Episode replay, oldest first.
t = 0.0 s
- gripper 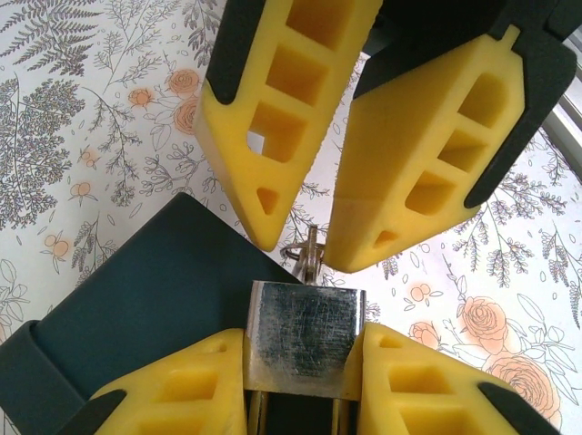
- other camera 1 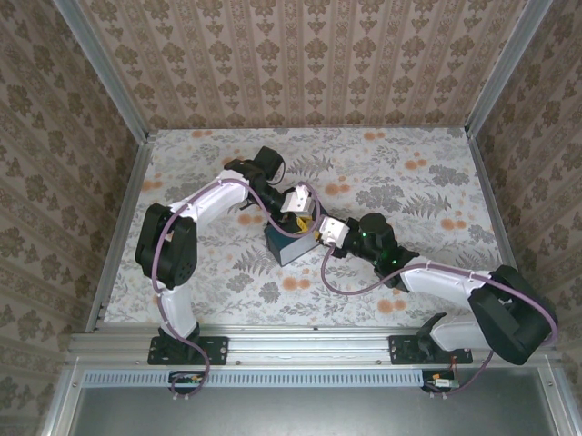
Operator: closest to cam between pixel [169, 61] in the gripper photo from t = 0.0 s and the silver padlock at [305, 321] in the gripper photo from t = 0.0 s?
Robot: silver padlock at [305, 321] in the gripper photo from t = 0.0 s
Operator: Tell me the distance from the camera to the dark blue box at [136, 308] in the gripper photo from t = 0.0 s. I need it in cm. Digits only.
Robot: 10.3
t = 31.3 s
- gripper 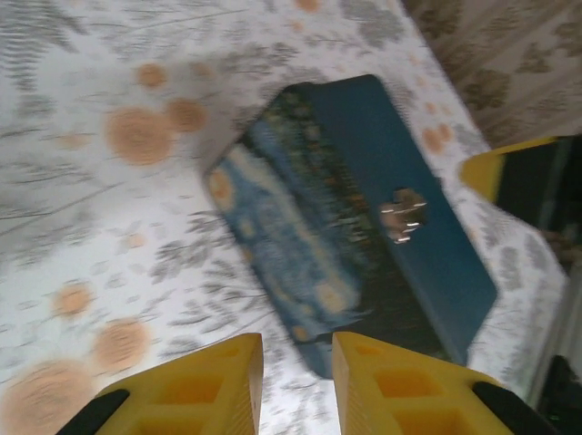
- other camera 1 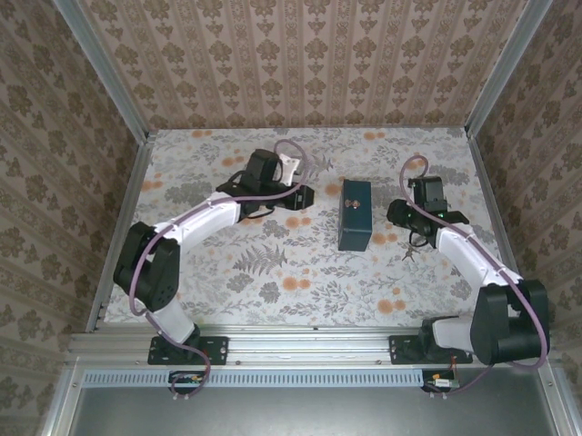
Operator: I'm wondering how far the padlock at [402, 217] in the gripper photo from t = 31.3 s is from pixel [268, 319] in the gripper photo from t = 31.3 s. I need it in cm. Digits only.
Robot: 13.7
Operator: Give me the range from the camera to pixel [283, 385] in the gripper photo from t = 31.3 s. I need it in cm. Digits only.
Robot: 25.5
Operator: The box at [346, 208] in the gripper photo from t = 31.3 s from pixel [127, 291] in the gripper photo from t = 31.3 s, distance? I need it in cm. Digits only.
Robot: 14.5
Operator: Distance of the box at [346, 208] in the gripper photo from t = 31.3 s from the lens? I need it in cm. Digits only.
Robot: 18.0
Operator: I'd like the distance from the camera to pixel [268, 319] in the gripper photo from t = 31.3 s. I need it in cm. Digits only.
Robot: 26.6
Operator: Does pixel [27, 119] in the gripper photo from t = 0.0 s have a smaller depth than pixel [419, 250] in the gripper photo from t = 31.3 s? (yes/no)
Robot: No
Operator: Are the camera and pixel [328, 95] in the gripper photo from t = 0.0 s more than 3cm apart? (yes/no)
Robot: Yes
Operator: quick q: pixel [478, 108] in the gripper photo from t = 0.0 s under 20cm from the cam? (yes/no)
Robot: Yes
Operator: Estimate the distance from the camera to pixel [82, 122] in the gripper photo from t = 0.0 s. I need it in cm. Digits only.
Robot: 29.2
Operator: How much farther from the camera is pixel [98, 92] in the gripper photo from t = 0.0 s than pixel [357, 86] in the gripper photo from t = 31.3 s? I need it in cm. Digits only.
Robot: 10.5
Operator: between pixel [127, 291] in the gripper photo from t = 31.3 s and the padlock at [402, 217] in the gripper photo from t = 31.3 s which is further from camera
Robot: pixel [127, 291] in the gripper photo from t = 31.3 s
